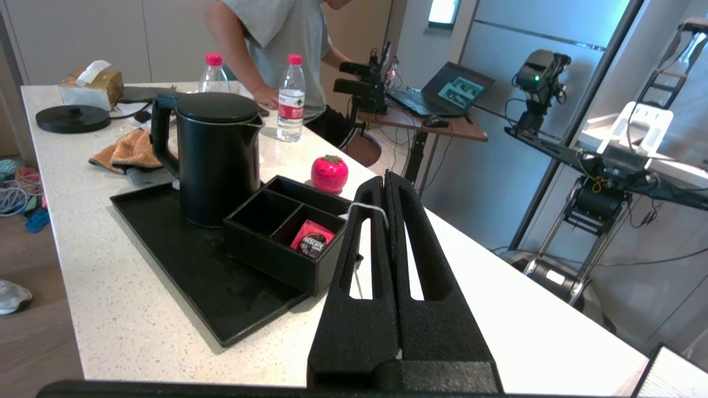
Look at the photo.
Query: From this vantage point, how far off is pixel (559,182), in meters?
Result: 1.487 meters
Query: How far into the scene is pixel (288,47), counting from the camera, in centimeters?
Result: 123.6 centimeters
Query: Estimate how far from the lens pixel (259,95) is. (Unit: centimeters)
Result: 115.3 centimeters
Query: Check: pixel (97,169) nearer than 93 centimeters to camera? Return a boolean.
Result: True
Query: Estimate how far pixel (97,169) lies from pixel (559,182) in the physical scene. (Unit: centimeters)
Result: 158.4 centimeters
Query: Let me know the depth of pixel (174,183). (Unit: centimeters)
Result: 64.0 centimeters
